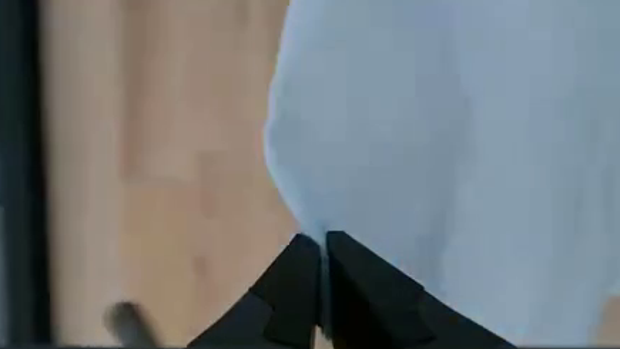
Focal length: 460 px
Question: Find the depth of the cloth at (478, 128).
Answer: 18.9 cm

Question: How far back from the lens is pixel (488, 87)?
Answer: 18.7 cm

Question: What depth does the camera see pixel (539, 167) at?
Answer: 18.9 cm

